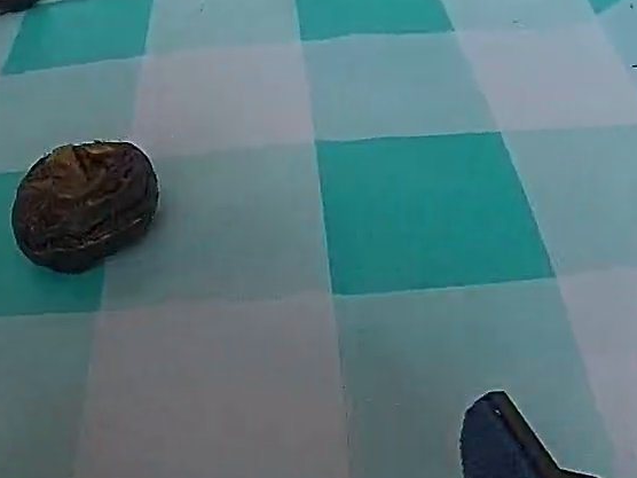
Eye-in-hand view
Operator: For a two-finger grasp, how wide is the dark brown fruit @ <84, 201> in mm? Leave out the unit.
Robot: 40
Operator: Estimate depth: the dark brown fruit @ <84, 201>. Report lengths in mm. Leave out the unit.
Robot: 172
